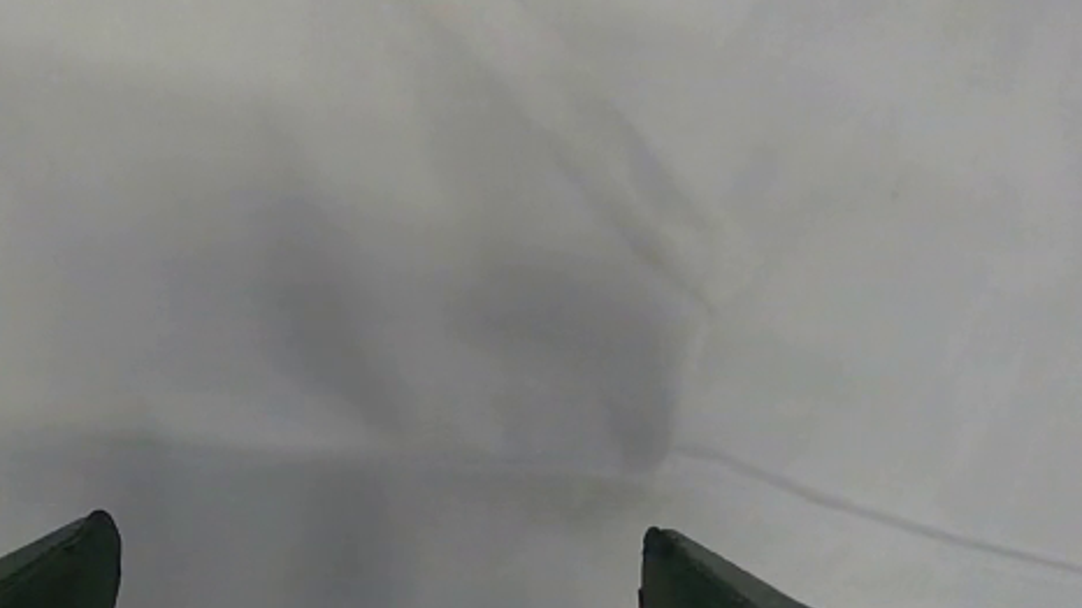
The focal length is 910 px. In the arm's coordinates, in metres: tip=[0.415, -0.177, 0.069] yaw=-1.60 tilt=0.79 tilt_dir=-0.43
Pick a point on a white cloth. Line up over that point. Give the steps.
White cloth: at (407, 240)
Going straight down, the gripper lands at: (296, 478)
Offset right in the picture ≈ 0.024 m
Offset up in the picture ≈ 0.052 m
Picture right, in the arm's axes = (cos(yaw), sin(yaw)) = (cos(-1.60), sin(-1.60)) = (-0.029, -1.000)
Picture up, in the arm's axes = (-sin(yaw), cos(yaw)) = (1.000, -0.029)
Move = offset right × picture right + offset up × picture up = 0.024 × (-0.029, -1.000) + 0.052 × (1.000, -0.029) = (0.051, -0.026) m
Goal = tip + move = (0.415, -0.177) + (0.051, -0.026) = (0.466, -0.203) m
Length of the move = √(0.051² + (-0.026)²) = 0.057 m
Already lined up (within 0.02 m)? 0.057 ≥ 0.02, so no
